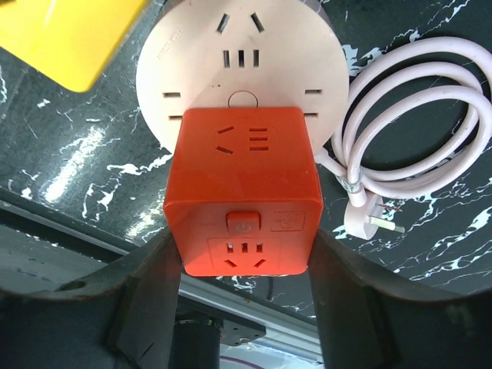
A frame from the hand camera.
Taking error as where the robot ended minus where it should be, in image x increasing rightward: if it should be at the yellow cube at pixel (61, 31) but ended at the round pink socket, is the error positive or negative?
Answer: Positive
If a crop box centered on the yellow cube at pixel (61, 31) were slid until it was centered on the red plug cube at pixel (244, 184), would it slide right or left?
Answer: Right
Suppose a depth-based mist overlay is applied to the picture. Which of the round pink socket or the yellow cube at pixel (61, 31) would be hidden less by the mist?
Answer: The yellow cube
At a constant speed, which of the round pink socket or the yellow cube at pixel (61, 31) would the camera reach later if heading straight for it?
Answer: The round pink socket
